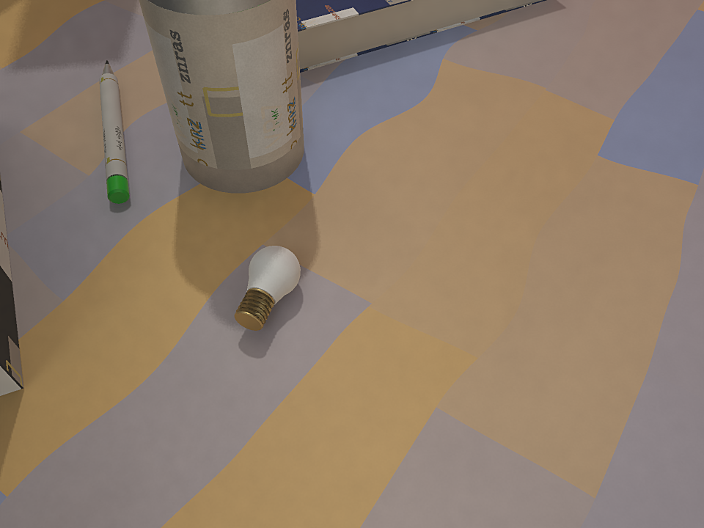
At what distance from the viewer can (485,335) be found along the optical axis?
0.792ft

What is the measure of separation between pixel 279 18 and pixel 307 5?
0.381 feet

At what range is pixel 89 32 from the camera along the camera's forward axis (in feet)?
1.182

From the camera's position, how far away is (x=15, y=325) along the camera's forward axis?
0.238 metres

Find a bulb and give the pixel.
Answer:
(267, 284)

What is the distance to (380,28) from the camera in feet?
1.137

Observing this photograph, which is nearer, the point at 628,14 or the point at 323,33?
the point at 323,33

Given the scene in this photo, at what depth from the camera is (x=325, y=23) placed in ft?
1.067

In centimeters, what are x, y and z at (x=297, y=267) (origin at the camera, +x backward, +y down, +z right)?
(-24.2, 0.1, -2.1)

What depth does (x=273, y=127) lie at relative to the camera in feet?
0.863

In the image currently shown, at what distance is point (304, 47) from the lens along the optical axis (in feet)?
1.088

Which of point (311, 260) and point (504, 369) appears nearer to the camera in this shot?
point (504, 369)

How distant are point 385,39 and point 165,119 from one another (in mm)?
133

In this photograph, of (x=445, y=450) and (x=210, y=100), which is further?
(x=210, y=100)

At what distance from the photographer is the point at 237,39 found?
0.732ft

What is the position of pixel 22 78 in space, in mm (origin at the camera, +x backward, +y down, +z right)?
(-334, -101, -178)

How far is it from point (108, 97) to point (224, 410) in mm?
180

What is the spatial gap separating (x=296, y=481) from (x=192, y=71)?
15.4 centimetres
